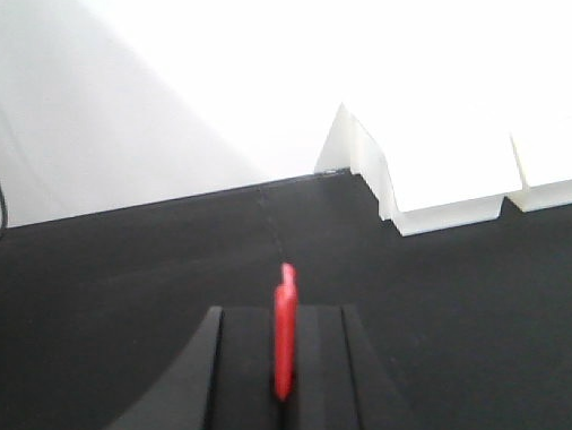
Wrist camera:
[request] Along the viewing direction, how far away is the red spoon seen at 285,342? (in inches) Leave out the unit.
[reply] 3.8
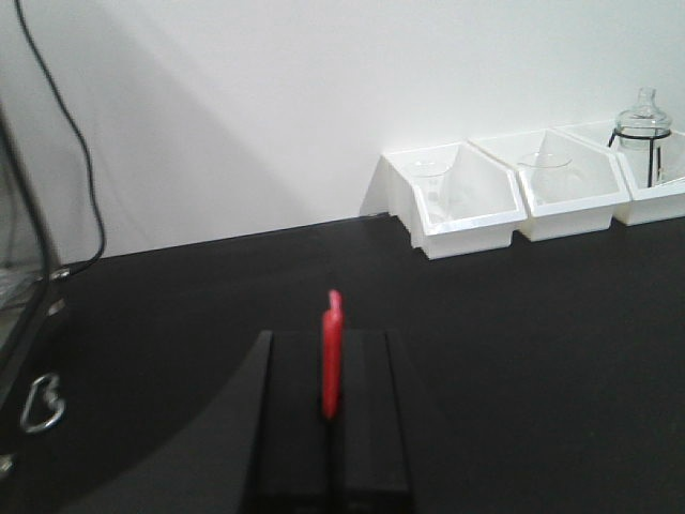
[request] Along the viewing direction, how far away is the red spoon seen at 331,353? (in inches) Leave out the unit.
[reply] 3.9
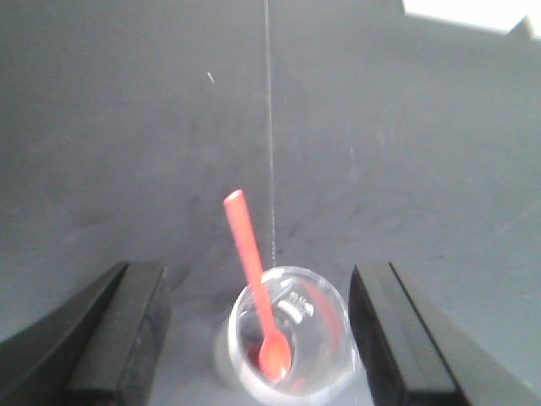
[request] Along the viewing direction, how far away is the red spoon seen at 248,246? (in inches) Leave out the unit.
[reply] 8.6
